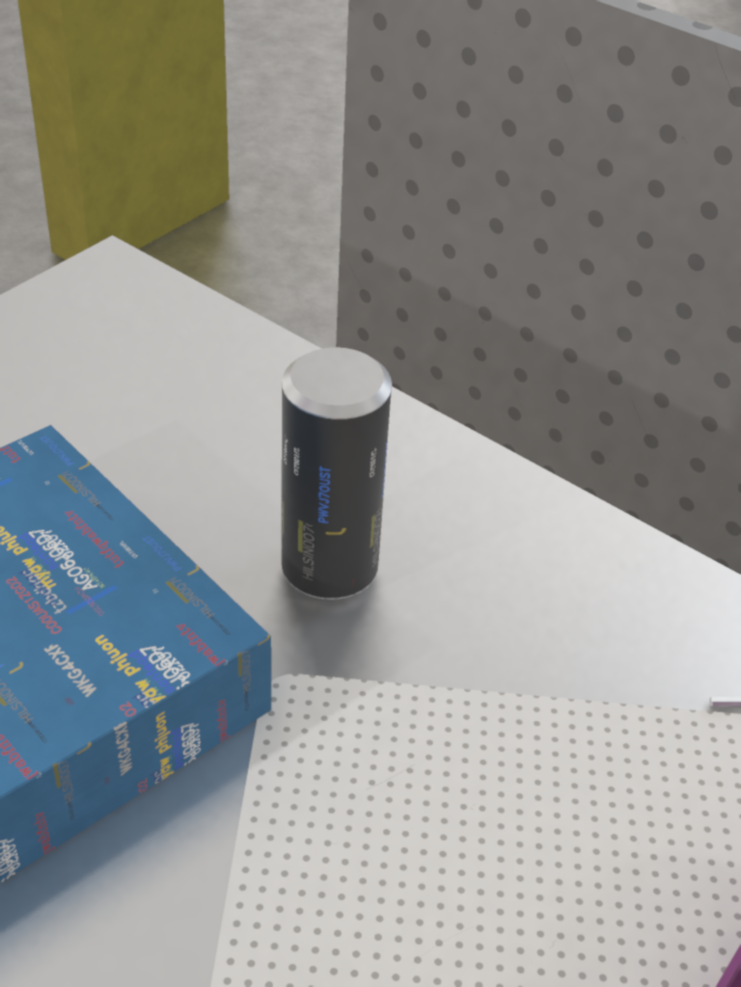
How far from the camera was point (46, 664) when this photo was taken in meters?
0.604

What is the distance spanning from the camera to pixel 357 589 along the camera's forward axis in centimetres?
71.4

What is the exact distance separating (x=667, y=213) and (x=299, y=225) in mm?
1797

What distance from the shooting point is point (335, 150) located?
2941mm

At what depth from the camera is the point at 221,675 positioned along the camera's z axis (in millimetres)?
613

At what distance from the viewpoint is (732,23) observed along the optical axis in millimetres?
3536

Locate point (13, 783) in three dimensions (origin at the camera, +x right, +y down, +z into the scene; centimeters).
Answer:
(-14.8, 12.0, 55.7)

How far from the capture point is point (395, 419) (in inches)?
32.71

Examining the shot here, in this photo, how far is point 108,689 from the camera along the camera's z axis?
0.595 metres

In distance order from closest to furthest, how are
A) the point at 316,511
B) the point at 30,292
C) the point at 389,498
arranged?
1. the point at 316,511
2. the point at 389,498
3. the point at 30,292

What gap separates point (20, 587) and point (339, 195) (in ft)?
7.452

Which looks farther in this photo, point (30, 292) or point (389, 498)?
point (30, 292)

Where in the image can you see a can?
[333,470]

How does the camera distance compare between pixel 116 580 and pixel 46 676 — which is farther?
pixel 116 580

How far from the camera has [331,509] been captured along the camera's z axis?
0.667 meters

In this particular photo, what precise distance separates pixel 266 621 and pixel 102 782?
14.1cm

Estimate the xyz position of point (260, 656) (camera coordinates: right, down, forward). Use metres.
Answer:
(-0.051, 0.077, 0.627)

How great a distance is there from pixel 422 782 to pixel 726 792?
0.145m
